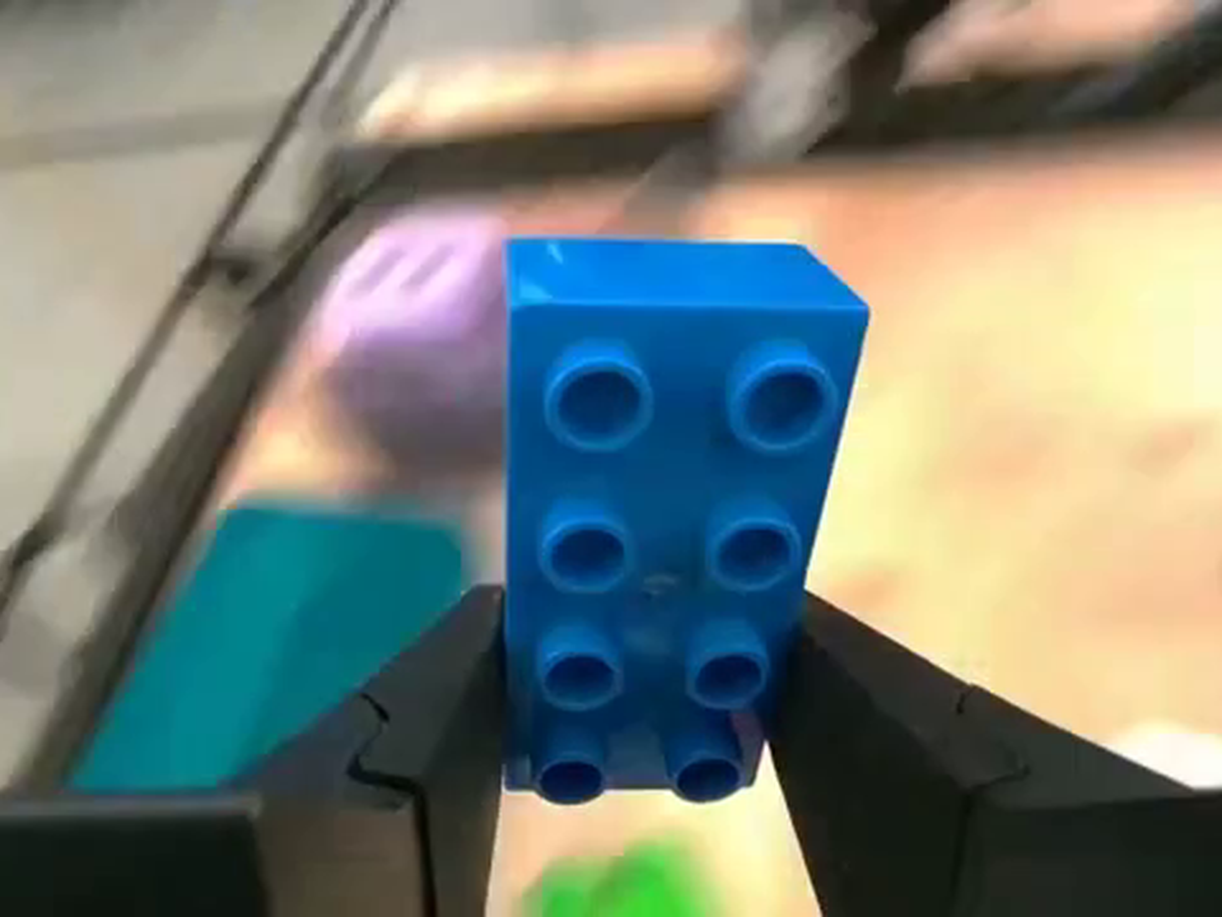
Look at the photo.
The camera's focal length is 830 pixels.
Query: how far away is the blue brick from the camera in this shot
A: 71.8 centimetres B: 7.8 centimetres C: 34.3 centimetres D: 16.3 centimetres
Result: B
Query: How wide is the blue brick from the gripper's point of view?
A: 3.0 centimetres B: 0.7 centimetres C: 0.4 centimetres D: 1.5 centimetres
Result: A
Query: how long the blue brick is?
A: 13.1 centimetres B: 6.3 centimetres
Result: B
